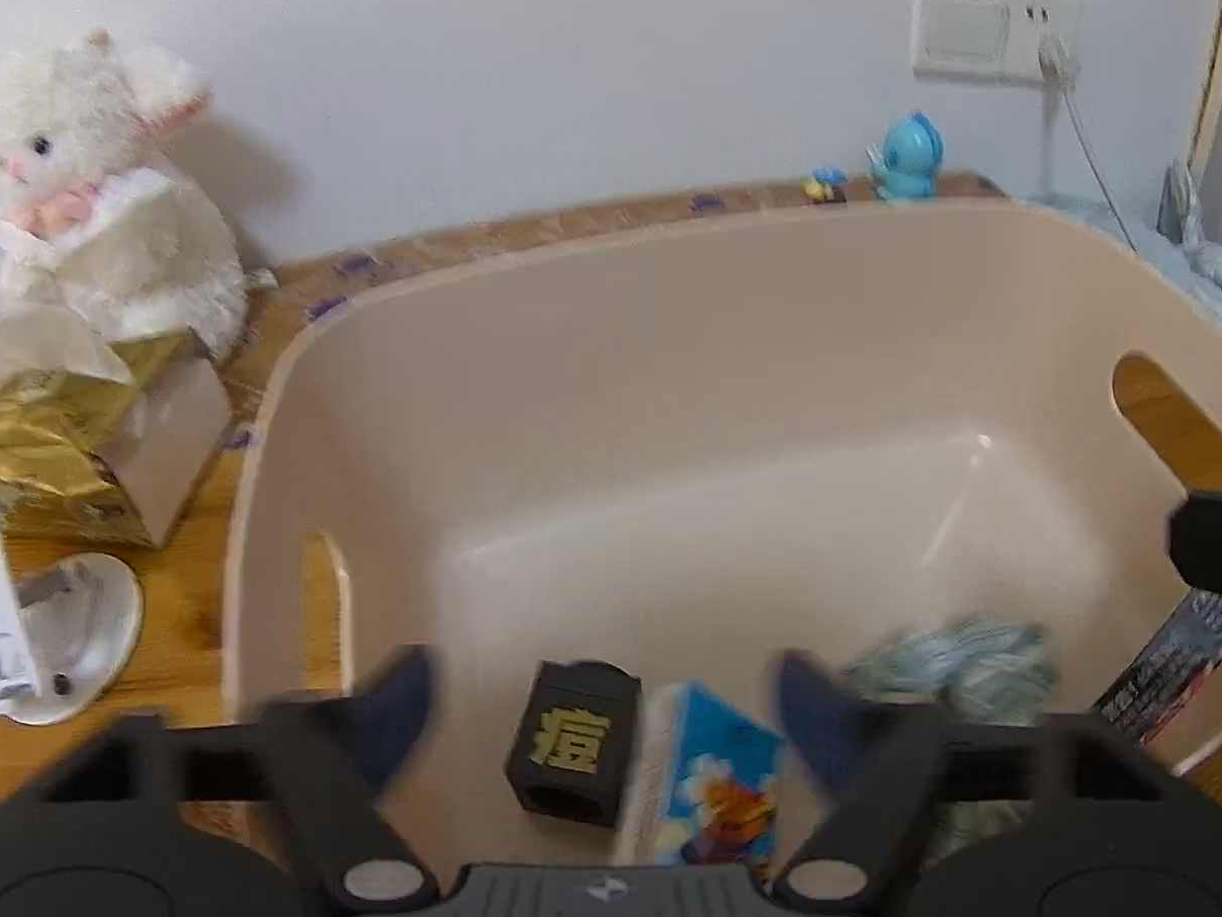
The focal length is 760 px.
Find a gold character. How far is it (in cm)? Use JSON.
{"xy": [575, 740], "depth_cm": 21.0}
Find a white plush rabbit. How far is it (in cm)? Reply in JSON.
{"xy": [100, 192], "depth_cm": 32.4}
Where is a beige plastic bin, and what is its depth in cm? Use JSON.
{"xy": [708, 305], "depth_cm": 25.8}
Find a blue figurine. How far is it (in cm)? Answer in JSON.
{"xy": [909, 157], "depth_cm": 47.3}
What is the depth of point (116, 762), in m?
0.077
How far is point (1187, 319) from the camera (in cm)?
20.6
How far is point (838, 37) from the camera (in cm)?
46.5
